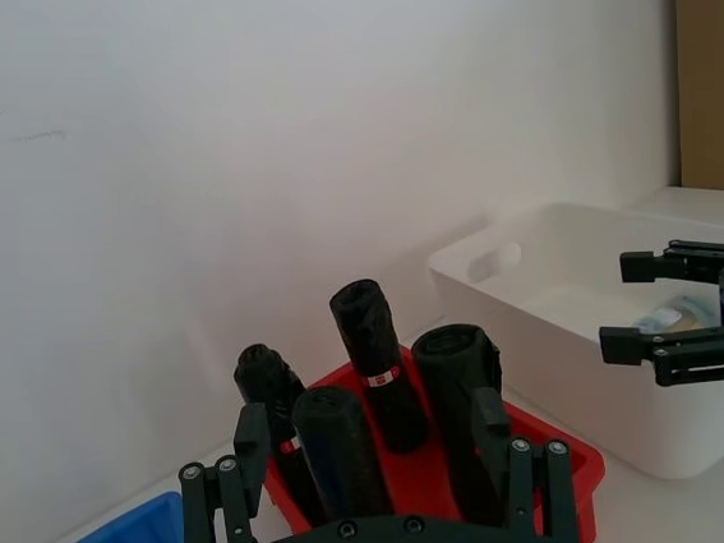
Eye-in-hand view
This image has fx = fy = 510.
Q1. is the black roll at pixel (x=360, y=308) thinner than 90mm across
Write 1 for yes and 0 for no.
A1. 1

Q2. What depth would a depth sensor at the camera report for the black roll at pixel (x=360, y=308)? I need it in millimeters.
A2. The z-distance from the camera to the black roll at pixel (x=360, y=308) is 395mm.

